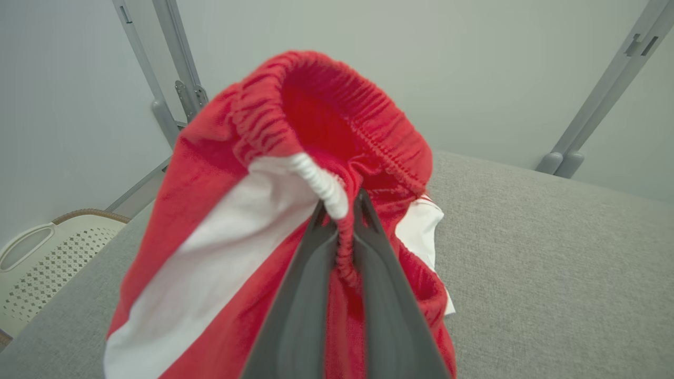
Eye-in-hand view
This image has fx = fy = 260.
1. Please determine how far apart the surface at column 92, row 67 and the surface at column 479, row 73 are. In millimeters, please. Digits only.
781
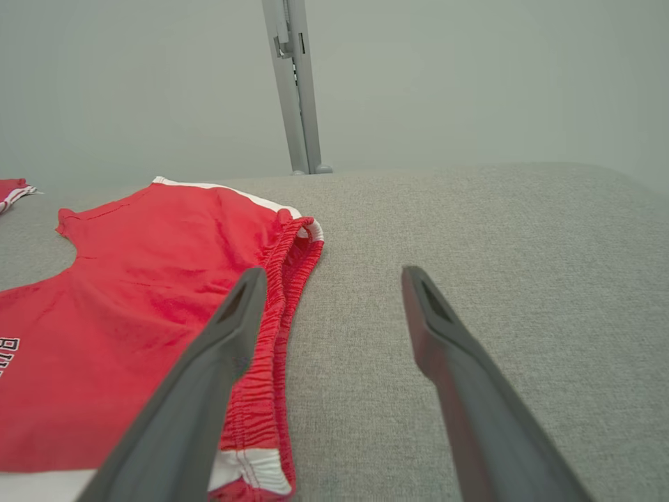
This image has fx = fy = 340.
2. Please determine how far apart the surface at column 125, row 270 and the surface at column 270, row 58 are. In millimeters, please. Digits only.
519
